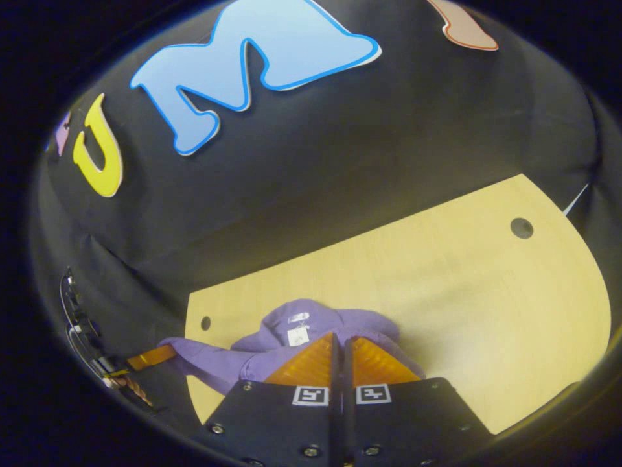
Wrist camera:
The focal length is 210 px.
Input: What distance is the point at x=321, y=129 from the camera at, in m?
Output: 0.282m.
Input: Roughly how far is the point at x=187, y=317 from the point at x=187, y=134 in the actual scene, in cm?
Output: 71.0cm.
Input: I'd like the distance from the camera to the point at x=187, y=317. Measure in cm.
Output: 63.9cm.
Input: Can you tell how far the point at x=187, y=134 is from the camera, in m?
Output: 0.267m.
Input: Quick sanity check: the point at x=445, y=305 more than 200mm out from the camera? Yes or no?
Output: Yes.
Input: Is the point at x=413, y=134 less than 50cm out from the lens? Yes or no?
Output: Yes.
